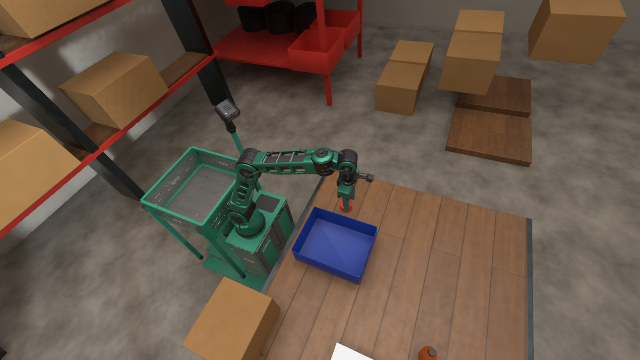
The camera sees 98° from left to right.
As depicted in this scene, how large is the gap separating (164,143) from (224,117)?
8.529 feet

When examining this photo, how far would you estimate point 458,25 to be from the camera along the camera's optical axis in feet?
9.675

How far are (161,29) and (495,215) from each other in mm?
4136

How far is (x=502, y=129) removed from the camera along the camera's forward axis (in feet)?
9.447

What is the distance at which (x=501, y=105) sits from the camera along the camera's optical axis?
3.106 metres

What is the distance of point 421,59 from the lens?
3.351 meters

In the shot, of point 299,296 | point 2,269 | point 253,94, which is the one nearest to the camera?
point 299,296

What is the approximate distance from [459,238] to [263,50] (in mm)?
3317

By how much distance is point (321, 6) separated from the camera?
266.2 cm

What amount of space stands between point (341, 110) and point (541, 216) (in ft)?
7.477

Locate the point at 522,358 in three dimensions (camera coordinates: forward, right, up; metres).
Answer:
(1.118, 0.809, -0.713)

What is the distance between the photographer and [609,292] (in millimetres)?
1930

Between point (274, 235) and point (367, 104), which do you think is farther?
point (367, 104)

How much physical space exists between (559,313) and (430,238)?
4.129 ft

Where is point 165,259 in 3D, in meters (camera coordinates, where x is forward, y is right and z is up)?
(2.467, -1.362, -0.701)

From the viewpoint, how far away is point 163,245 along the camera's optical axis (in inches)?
100.70

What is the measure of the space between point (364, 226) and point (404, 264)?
0.270m

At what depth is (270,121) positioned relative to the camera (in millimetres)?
3508

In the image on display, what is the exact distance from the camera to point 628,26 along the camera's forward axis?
3.568m

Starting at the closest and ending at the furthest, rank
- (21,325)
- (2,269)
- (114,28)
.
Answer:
(21,325) < (2,269) < (114,28)

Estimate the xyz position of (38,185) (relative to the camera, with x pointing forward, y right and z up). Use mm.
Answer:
(1982, -1994, -39)

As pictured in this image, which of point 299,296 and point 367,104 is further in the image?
point 367,104

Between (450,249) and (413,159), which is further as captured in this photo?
(413,159)
